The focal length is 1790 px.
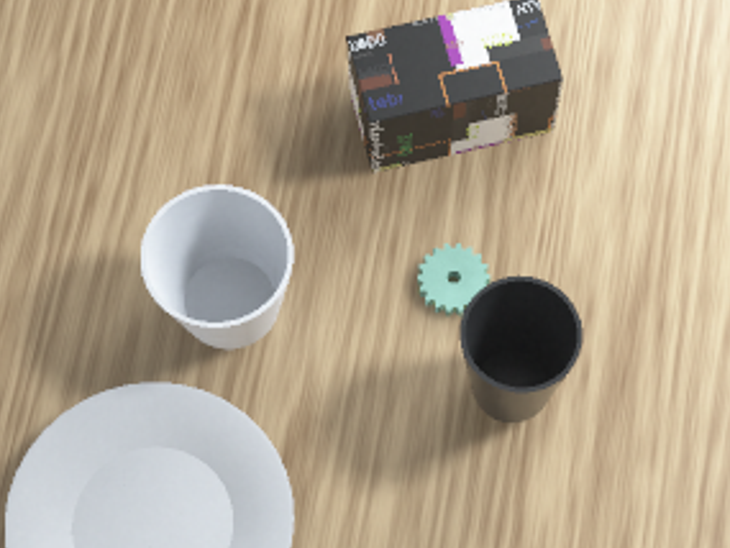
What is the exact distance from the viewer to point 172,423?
1100mm

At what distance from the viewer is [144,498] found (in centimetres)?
109.1

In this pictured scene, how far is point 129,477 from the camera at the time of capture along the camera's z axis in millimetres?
1096

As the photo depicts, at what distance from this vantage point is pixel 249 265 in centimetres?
114.2

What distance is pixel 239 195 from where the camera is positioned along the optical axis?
107.8 centimetres

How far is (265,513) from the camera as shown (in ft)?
3.534
